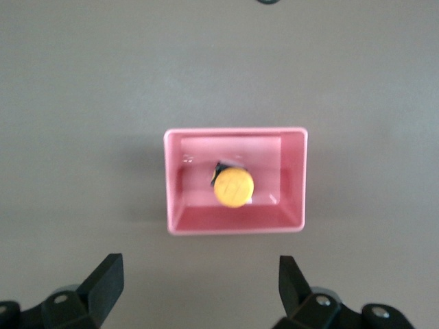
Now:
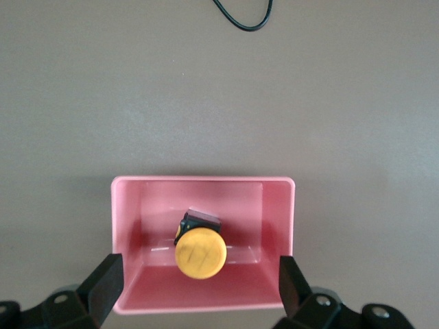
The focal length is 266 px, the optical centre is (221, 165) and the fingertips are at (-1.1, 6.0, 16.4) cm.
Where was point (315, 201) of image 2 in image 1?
[325, 152]
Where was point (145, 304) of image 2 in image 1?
[191, 228]
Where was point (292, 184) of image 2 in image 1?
[305, 134]
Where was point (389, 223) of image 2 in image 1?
[392, 172]
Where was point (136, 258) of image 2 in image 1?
[180, 198]
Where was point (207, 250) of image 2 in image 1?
[238, 184]
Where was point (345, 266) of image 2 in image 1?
[352, 208]
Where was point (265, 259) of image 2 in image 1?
[283, 200]
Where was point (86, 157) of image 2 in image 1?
[135, 119]
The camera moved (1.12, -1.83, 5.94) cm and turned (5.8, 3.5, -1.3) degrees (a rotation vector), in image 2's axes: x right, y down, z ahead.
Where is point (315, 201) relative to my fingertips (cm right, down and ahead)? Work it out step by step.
In image 1: (325, 152)
Lens distortion: small
Corrected for the turn = (325, 152) rotated by (-5.8, -3.5, 1.3) degrees = (307, 181)
Parallax in y = 181 - 201 = -20 px
Pixels from centre = 181 - 165 = 16 px
Depth = (focal length · move down - pixels from centre · move ahead) / parallax = (266 · (-1.83) - 16 · 5.94) / (-20) = (-486.78 - 95.04) / (-20) = -581.82 / (-20) = 29.1 cm
Right of the camera = (x - centre x) · depth / focal length = (315 - 221) · 29.1 / 266 = 10.3 cm
Down from the camera = (y - centre y) · depth / focal length = (201 - 165) · 29.1 / 266 = 3.9 cm
Offset = (right, down, depth) - fingertips = (10.3, 3.9, 29.1) - (-1.1, 6.0, 16.4) = (11.4, -2.1, 12.7) cm
Between the fingers? no
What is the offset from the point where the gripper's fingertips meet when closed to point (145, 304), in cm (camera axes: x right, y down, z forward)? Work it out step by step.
In image 1: (191, 228)
Lens distortion: small
Corrected for the turn = (191, 228) rotated by (-5.8, -3.5, 1.3) degrees = (171, 257)
Parallax in y = 257 - 304 = -47 px
Pixels from centre = 257 - 165 = 92 px
Depth = (focal length · move down - pixels from centre · move ahead) / parallax = (266 · (-1.83) - 92 · 5.94) / (-47) = (-486.78 - 546.48) / (-47) = -1033.26 / (-47) = 22.0 cm
Right of the camera ≈ -6.3 cm
Down from the camera ≈ 11.7 cm
Offset = (right, down, depth) - fingertips = (-6.3, 11.7, 22.0) - (-1.1, 6.0, 16.4) = (-5.2, 5.7, 5.6) cm
Between the fingers? no
